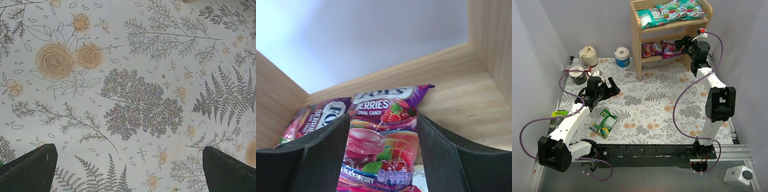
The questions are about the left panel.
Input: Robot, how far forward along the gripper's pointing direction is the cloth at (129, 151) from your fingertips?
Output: The cloth at (129, 151) lies ahead of the gripper tips, along the gripper axis, by 3.8 inches.
